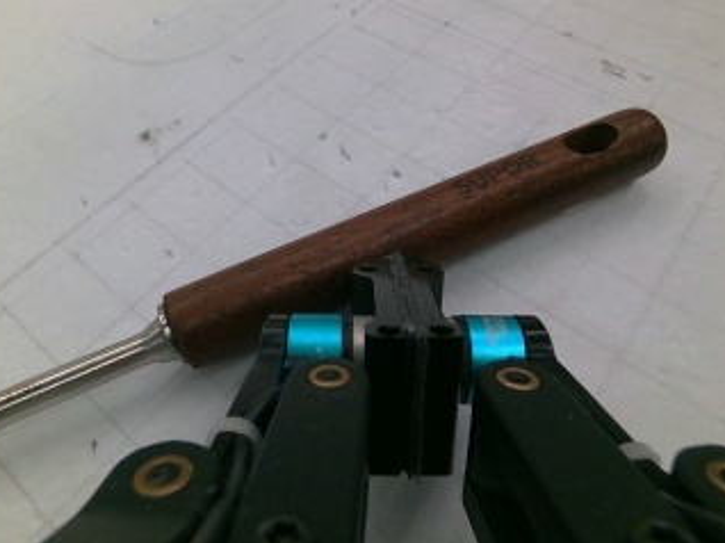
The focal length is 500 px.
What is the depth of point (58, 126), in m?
0.151
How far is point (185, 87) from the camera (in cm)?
15.9
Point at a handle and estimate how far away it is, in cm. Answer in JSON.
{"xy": [477, 208], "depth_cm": 11.6}
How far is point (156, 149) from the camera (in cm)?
14.5
